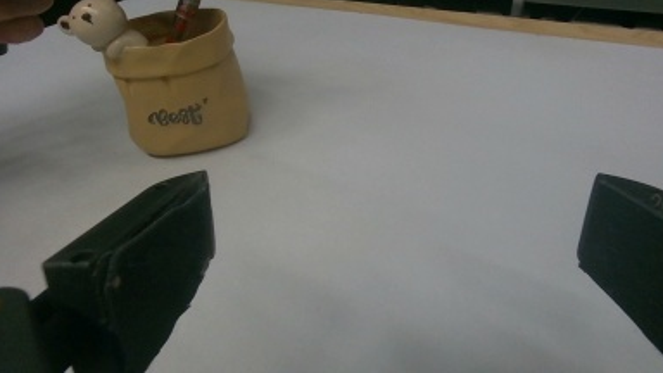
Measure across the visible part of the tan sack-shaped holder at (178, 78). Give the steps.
Physical size ≈ 9.8 cm
Edge pixels: (160, 12), (193, 150)
Apparent size = √((193 - 160)² + (150 - 12)²) = 142 px
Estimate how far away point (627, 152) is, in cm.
22.5
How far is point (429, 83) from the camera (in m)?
0.308
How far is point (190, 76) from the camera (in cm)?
22.4
